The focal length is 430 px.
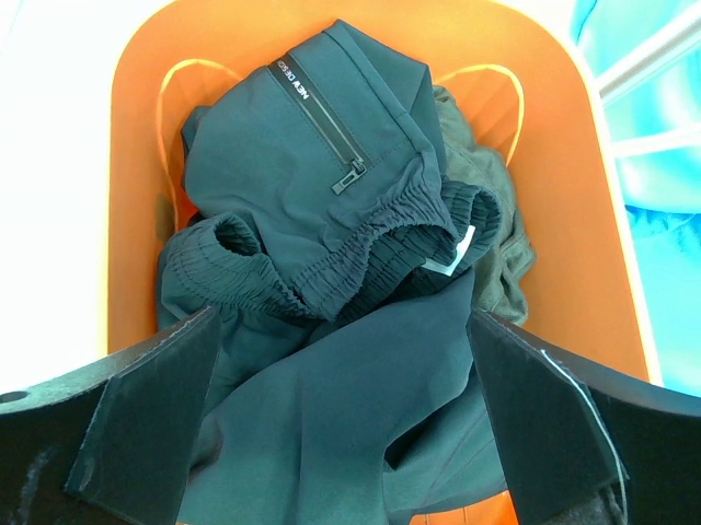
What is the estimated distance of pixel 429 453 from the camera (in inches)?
6.93

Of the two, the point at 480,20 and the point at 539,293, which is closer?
the point at 480,20

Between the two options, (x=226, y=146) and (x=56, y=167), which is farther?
(x=56, y=167)

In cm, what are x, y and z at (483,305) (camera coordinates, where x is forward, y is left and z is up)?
(27.0, -8.3, -2.5)

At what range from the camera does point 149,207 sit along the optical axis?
243 millimetres

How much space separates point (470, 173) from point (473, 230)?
56 millimetres

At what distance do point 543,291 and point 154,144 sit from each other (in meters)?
0.272

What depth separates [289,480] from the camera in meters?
0.167

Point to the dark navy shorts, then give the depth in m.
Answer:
(319,164), 0.250 m

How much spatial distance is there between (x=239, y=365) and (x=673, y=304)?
42.5 centimetres

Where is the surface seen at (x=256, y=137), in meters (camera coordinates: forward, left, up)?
(0.249, 0.056, 0.076)

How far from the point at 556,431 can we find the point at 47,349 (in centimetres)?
36.0

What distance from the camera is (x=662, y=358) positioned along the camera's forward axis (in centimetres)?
40.8

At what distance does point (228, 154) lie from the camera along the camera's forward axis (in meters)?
0.252

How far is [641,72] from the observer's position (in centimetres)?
27.3

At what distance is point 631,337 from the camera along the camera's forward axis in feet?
0.758

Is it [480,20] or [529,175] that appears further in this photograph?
[529,175]

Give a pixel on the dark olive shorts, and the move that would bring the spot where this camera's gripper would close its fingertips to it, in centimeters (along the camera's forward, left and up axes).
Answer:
[482, 209], offset (10.7, -8.0, 5.4)

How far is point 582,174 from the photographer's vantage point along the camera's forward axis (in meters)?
0.258
